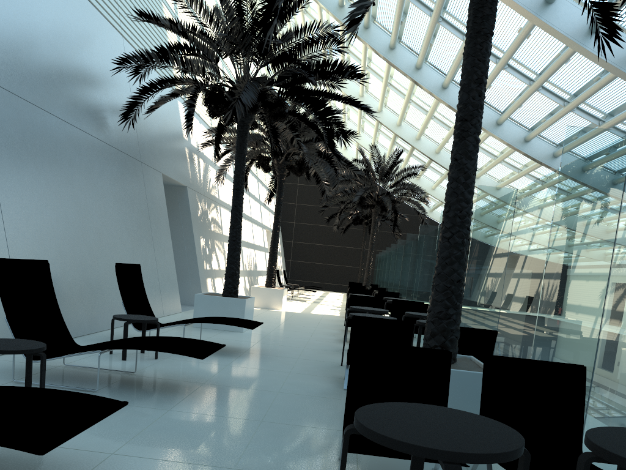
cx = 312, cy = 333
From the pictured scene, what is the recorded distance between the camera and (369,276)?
23.6 meters

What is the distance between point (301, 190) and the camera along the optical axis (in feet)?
114

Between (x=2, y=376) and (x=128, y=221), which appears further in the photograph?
(x=128, y=221)

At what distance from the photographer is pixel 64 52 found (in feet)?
27.7

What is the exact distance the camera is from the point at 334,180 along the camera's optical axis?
15.4 metres

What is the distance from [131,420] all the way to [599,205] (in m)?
4.08

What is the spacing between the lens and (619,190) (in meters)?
4.16

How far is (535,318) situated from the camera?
5778 millimetres

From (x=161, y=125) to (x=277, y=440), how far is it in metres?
11.0

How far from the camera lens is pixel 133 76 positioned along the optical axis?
10.2 metres

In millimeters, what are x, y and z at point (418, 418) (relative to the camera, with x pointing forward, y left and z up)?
(2259, -447, -356)

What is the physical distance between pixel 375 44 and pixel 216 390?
1385 cm

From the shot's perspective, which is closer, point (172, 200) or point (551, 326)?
point (551, 326)

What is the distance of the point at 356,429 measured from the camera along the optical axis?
2133 millimetres

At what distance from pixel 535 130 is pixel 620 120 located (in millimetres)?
3032

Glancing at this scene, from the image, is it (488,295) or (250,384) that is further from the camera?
(488,295)

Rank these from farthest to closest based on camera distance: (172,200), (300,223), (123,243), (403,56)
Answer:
(300,223) > (403,56) > (172,200) > (123,243)

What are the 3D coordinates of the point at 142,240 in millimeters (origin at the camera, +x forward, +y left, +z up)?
(10807, 3465, 1906)

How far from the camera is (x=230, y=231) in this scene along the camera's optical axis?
35.0 feet

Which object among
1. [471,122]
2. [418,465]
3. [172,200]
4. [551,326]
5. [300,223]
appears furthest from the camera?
[300,223]

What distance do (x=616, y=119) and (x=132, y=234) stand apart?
35.6 ft

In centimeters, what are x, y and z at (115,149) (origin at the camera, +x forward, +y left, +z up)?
(998, 370, 345)

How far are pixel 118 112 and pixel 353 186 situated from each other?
14.1 metres
